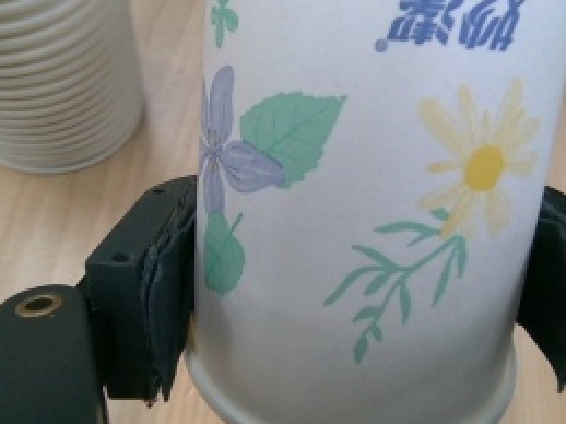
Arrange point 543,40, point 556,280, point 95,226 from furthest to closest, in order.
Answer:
point 95,226, point 556,280, point 543,40

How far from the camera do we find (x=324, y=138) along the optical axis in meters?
0.06

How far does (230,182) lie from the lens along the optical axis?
0.07m

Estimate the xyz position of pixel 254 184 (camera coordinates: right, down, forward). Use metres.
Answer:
(-0.004, -0.004, 0.070)

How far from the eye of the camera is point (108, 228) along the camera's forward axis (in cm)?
18.9

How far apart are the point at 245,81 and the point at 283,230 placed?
0.071 ft

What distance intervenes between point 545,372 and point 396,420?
0.16 m

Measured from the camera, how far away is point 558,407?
0.636 ft

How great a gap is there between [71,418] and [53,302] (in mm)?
24

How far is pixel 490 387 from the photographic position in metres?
0.08

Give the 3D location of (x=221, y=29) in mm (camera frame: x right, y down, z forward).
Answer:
(-9, -26, 68)

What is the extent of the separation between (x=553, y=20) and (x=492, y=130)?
17mm

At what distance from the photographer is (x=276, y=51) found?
0.06 meters

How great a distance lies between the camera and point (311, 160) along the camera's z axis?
0.212 feet

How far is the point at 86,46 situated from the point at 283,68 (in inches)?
4.08

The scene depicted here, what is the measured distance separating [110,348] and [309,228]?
3.6 cm

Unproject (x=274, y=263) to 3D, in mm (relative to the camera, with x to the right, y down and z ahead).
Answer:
(-1, 8, 72)

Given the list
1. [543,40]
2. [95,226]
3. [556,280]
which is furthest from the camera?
[95,226]

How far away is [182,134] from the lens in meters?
0.21

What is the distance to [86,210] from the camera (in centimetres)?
19.0

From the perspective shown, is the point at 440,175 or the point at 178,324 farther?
the point at 178,324

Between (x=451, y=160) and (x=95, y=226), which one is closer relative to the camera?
(x=451, y=160)
